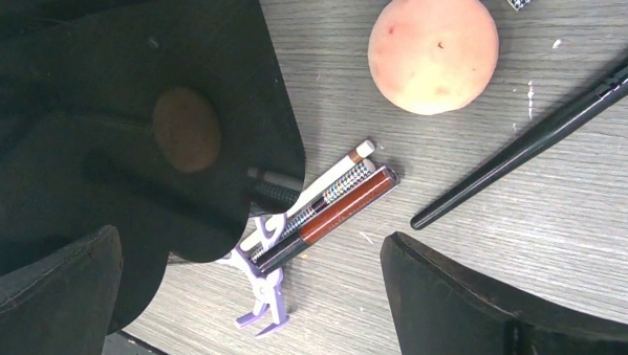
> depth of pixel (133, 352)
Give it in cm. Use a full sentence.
In camera coordinates, pixel (133, 352) has a depth of 44.1 cm.
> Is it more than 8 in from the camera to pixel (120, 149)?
nope
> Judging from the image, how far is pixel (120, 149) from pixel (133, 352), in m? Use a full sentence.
Taking depth into account, pixel (120, 149) and pixel (133, 352) are 0.358 m apart.
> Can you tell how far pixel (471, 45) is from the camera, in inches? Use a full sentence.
The distance from the camera to pixel (471, 45) is 8.3 in.
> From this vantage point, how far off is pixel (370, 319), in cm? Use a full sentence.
The camera sees pixel (370, 319) at a depth of 29.4 cm.
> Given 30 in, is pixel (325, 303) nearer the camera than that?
yep
